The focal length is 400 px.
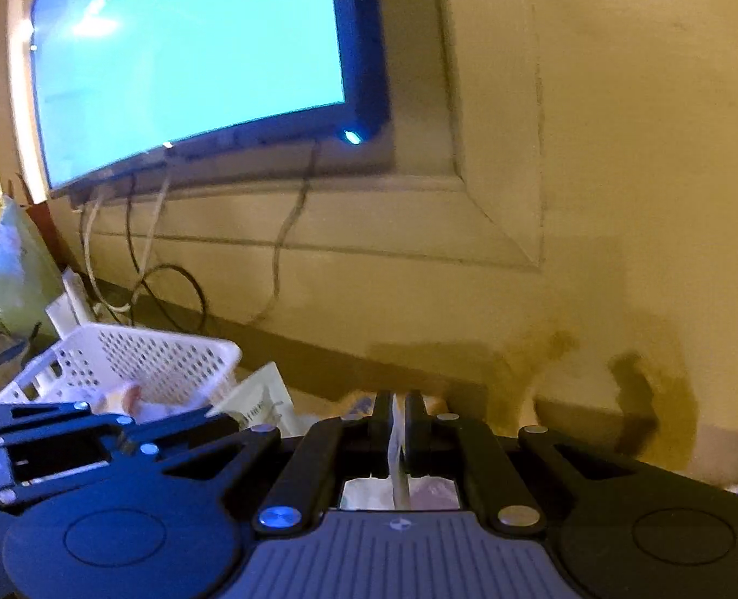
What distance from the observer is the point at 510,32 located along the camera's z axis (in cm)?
20.2

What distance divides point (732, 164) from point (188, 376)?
0.491 m

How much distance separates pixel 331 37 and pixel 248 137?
111mm

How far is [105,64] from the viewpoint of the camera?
383mm

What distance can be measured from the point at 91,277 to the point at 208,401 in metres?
0.654

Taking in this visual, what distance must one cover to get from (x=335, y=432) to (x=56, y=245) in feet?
4.384

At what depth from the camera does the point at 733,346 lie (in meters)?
0.201

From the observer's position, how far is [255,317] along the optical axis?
0.486 meters

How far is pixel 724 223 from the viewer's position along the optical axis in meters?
0.176

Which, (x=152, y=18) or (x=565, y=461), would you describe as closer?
(x=565, y=461)

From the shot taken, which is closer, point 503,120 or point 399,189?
point 503,120

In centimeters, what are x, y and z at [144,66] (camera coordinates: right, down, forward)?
(-24.9, -25.2, 33.8)

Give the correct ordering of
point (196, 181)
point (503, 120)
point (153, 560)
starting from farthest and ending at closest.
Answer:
point (196, 181) > point (503, 120) > point (153, 560)

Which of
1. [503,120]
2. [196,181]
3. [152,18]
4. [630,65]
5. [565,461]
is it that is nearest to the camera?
[565,461]

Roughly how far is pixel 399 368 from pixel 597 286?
208mm

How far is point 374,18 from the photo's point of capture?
0.728 ft

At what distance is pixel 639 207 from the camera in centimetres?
20.9

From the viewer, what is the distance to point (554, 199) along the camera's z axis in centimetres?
24.1

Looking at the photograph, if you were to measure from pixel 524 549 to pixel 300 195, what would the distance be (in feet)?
1.155

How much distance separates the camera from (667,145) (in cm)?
18.1

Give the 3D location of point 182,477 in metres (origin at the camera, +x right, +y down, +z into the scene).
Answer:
(-0.037, 0.034, 0.068)

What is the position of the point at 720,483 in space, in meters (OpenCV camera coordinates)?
(0.325, 0.173, 0.241)
